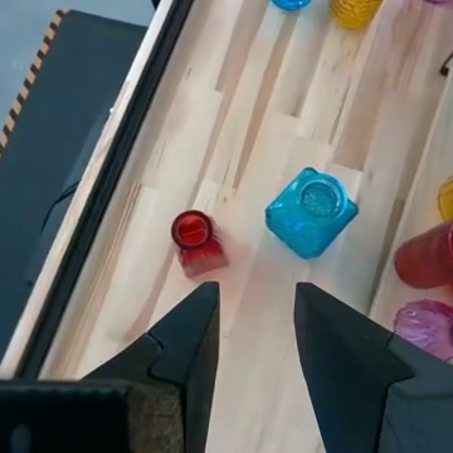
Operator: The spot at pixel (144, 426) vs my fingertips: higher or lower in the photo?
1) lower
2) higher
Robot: 1
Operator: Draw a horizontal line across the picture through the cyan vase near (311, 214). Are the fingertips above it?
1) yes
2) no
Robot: 2
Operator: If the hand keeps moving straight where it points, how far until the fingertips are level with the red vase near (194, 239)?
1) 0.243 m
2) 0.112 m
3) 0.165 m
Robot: 1
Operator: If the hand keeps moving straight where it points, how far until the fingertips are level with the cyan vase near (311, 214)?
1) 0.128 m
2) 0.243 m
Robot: 2
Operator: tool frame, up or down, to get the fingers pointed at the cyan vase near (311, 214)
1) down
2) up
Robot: 1
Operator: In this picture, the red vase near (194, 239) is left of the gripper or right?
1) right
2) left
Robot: 2
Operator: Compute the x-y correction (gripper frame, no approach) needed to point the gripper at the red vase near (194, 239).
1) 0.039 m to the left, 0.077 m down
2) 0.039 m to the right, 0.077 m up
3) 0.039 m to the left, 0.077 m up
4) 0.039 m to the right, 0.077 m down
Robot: 1
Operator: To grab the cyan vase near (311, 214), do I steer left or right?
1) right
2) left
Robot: 1
